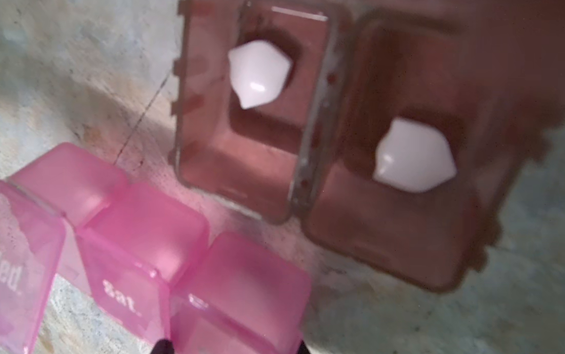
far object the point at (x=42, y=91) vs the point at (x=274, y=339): The point at (x=42, y=91)
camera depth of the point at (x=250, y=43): 7.4 centimeters
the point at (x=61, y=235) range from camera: 8.3 centimeters
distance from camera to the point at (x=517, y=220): 7.9 centimeters
